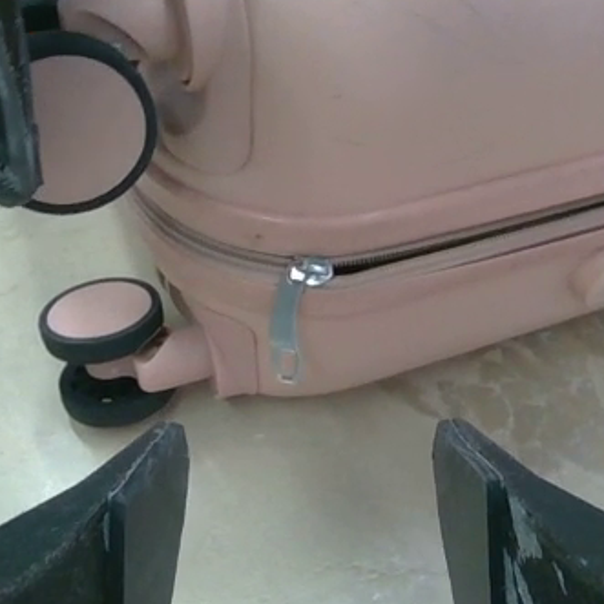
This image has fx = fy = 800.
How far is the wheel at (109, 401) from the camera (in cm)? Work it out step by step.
Real span ≈ 4.6 cm
Edge pixels: (58, 388), (156, 414)
Span in pixels = sqrt((156 - 58)^2 + (414 - 388)^2) = 101 px
Distance = focal length * real span / span in pixels = 800 * 4.6 / 101 = 36.4 cm
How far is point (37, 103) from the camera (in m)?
0.221
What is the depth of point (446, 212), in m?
0.282
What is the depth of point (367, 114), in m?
0.249
